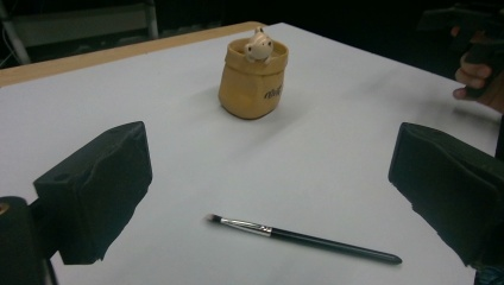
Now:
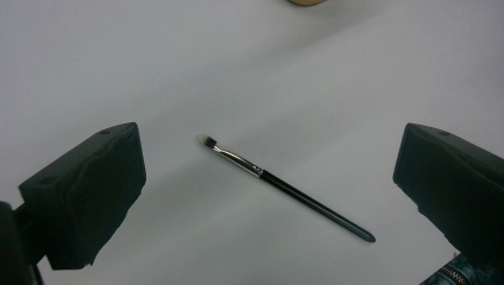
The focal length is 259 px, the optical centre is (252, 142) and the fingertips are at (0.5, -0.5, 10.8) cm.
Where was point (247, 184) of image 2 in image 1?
[262, 245]
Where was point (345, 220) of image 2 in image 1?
[367, 250]
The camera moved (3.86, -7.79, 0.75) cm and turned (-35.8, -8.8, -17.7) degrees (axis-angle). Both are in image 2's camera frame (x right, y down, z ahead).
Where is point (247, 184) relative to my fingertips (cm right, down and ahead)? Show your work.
Match in image 1: (262, 245)
Lens distortion: small
With the camera's turn undone = (262, 245) rotated by (35.8, 8.8, 17.7) degrees = (296, 84)
Parallax in y = 84 - 184 = -100 px
Pixels from centre = 84 - 142 = -58 px
Depth = (focal length * move down - pixels from centre * move ahead) / parallax = (259 * (-7.79) - (-58) * 0.75) / (-100) = (-2017.61 - (-43.5)) / (-100) = -1974.11 / (-100) = 19.7 cm
Right of the camera = (x - centre x) * depth / focal length = (247 - 252) * 19.7 / 259 = -0.4 cm
Down from the camera = (y - centre y) * depth / focal length = (184 - 142) * 19.7 / 259 = 3.2 cm
Offset = (right, down, depth) - fingertips = (-0.4, 3.2, 19.7) - (0.5, -0.5, 10.8) = (-0.9, 3.7, 8.9) cm
Between the fingers? no
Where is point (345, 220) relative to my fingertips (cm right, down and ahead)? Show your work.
Match in image 1: (367, 250)
Lens distortion: small
With the camera's turn undone = (367, 250) rotated by (35.8, 8.8, 17.7) degrees = (391, 121)
Parallax in y = 121 - 220 = -99 px
Pixels from centre = 121 - 142 = -21 px
Depth = (focal length * move down - pixels from centre * move ahead) / parallax = (259 * (-7.79) - (-21) * 0.75) / (-99) = (-2017.61 - (-15.75)) / (-99) = -2001.86 / (-99) = 20.2 cm
Right of the camera = (x - centre x) * depth / focal length = (345 - 252) * 20.2 / 259 = 7.3 cm
Down from the camera = (y - centre y) * depth / focal length = (220 - 142) * 20.2 / 259 = 6.1 cm
Offset = (right, down, depth) - fingertips = (7.3, 6.1, 20.2) - (0.5, -0.5, 10.8) = (6.8, 6.6, 9.4) cm
Between the fingers? no
